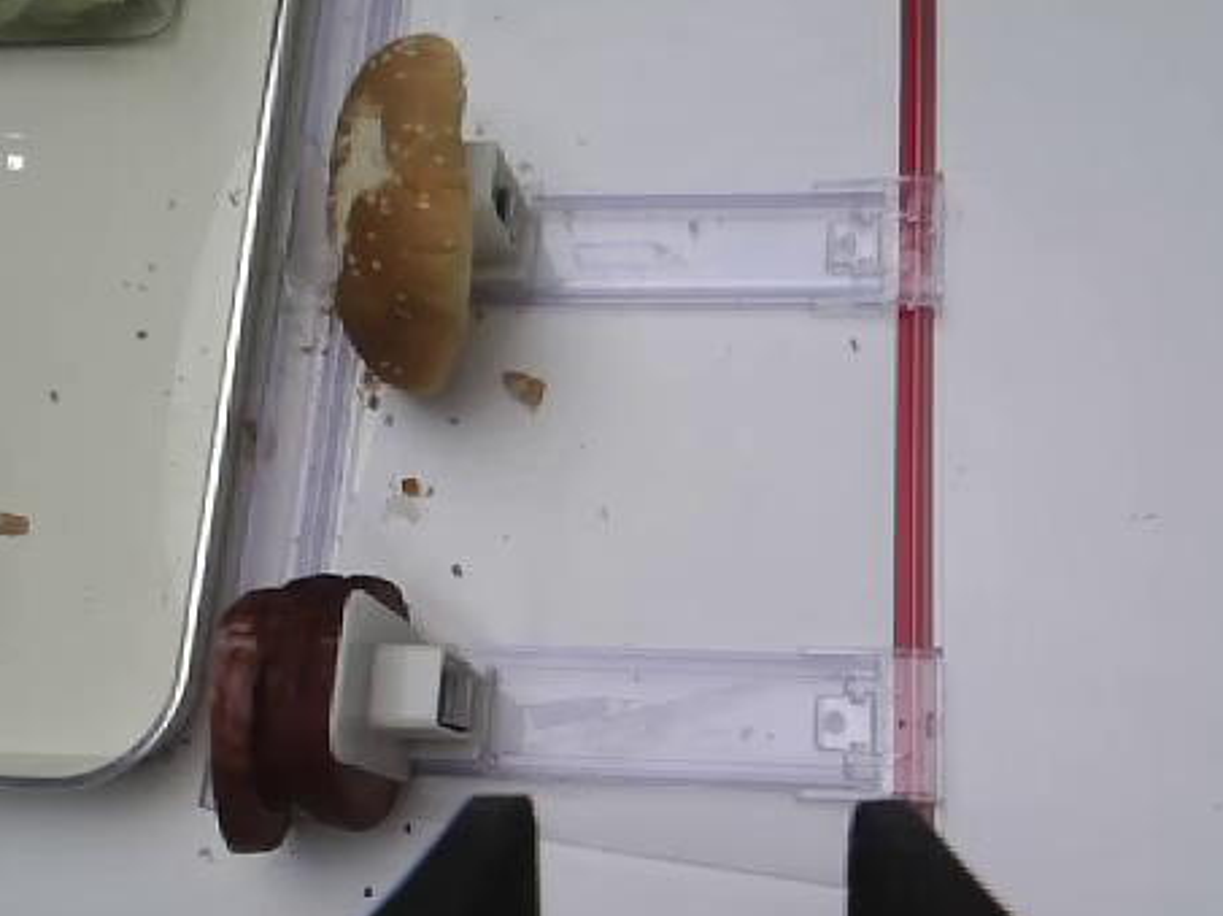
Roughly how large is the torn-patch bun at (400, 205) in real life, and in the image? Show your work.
Physical size ≈ 8.4 cm
Edges: (400, 41), (400, 387)
Apparent size = 387 - 41 = 346 px
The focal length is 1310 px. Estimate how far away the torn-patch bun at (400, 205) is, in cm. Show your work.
Distance from the camera = focal length · physical size / apparent size = 1310 · 8.4 / 346 = 31.8 cm
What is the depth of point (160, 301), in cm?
38.9
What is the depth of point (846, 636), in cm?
34.3
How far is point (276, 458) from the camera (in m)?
0.374
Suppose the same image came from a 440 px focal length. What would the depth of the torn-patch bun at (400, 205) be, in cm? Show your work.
Distance from the camera = focal length · physical size / apparent size = 440 · 8.4 / 346 = 10.7 cm
